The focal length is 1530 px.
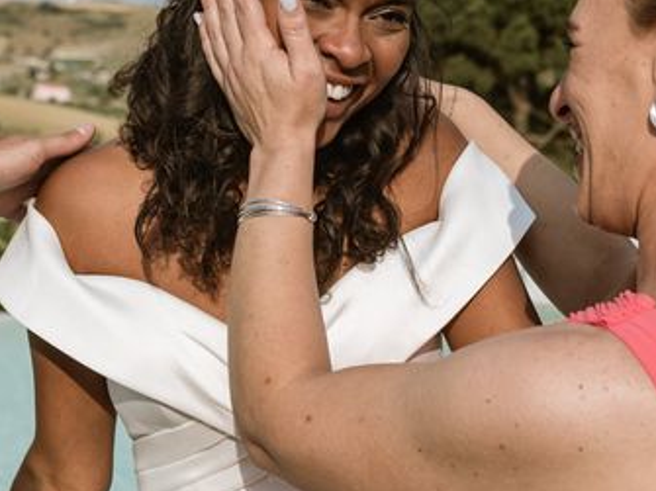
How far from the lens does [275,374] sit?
76.7 inches

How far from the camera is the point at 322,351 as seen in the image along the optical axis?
77.5 inches

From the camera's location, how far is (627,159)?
1.97 metres

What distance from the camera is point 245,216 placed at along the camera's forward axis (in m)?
2.07

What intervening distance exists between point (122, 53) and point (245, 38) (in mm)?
1199

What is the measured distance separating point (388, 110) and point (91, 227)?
0.56 metres

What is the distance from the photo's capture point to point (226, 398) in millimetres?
2435

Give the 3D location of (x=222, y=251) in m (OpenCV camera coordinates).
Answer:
(-0.17, 0.01, 2.53)

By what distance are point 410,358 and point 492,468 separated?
740 mm

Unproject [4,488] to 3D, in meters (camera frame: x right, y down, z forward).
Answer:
(-1.68, 1.26, 8.07)

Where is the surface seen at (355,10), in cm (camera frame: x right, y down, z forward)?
(4, -37, 241)

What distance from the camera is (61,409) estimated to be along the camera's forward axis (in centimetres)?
262

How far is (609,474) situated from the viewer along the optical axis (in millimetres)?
1744

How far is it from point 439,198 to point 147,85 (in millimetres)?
564

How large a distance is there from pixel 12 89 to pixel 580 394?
2831cm

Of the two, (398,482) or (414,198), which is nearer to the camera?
(398,482)

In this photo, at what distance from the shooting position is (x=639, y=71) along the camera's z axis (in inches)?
75.9

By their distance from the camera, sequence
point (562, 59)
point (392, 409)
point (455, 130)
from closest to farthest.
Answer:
point (392, 409)
point (455, 130)
point (562, 59)

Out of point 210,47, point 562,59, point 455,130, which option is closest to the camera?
point 210,47

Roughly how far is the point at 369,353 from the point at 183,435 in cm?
34

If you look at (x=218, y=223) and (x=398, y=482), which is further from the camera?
(x=218, y=223)

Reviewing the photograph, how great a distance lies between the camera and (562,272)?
8.86 feet

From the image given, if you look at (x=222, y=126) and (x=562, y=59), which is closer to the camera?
(x=222, y=126)
